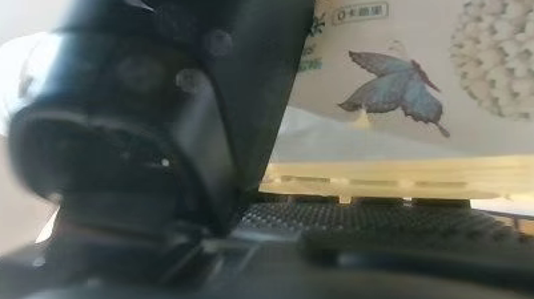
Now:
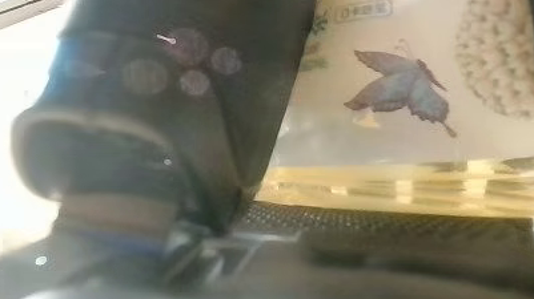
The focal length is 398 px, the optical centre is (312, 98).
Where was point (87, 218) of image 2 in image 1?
moved
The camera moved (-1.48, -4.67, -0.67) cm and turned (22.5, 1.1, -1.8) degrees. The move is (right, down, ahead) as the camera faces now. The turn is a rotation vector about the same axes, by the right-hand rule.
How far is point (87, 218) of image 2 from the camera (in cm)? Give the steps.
Same point in image 1: it moved, so can't triangulate
Depth ≈ 5.5 cm
